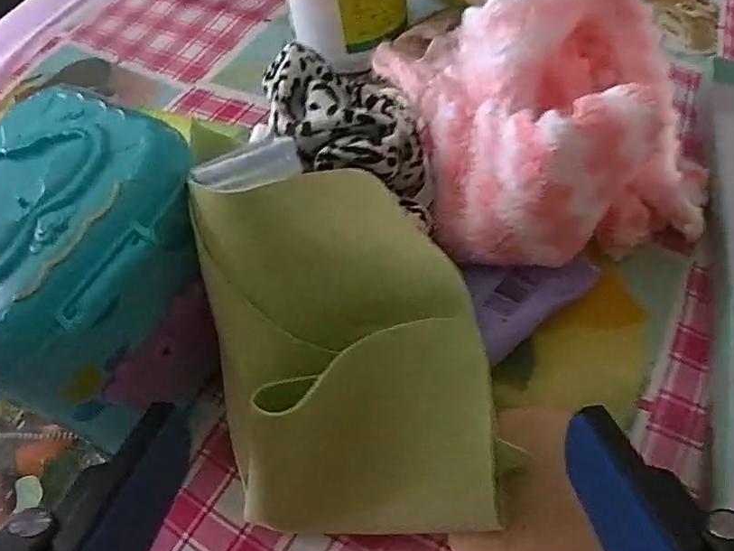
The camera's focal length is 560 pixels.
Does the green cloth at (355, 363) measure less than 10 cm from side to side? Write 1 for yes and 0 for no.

1

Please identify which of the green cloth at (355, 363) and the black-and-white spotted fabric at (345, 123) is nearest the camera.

green cloth

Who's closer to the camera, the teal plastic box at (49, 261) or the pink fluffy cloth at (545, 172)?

teal plastic box

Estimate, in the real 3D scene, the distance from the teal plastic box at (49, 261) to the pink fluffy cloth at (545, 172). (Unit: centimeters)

11.3

